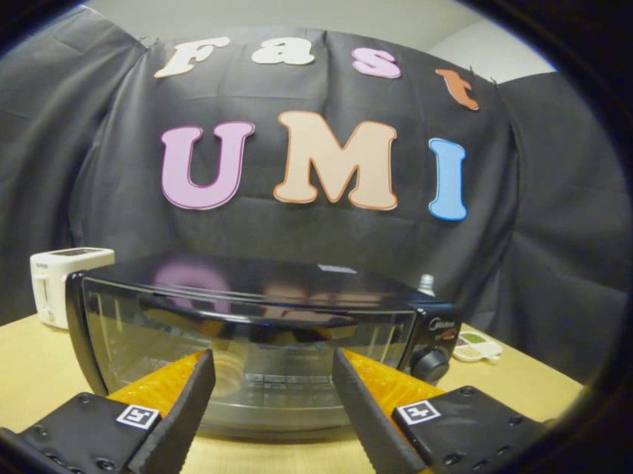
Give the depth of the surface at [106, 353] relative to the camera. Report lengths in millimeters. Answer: roughly 132 mm
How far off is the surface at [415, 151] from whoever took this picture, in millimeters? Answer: roughly 708 mm
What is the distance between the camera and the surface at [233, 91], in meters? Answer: roughly 0.637 m
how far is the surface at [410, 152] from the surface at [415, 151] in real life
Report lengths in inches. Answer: roughly 0.9 in
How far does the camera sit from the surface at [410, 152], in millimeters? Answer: roughly 705 mm
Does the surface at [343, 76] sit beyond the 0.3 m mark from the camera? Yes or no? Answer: yes
